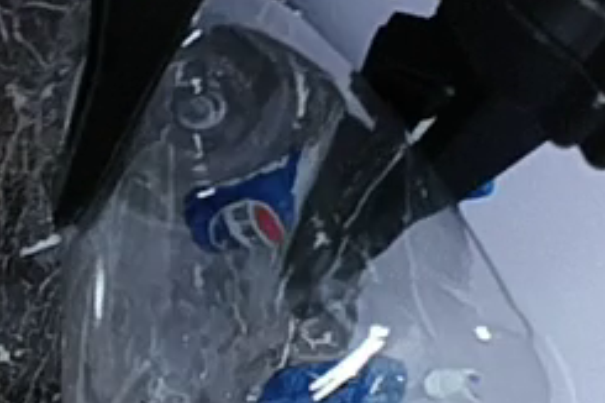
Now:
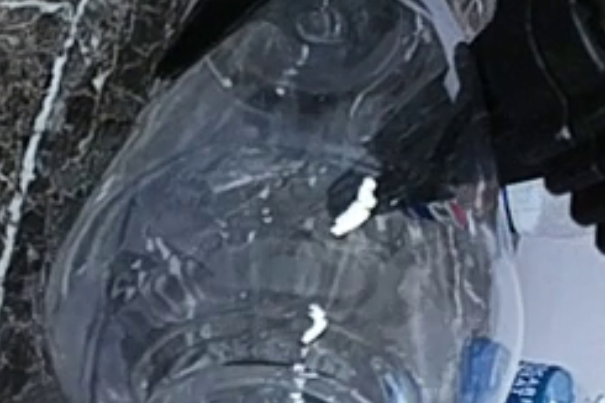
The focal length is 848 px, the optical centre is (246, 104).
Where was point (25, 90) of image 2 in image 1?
out of view
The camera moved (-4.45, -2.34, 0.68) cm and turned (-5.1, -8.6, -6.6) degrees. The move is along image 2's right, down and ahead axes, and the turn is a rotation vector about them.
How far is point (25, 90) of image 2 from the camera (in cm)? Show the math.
Match in image 1: out of view, so can't triangulate
Depth by eye ≈ 37.4 cm
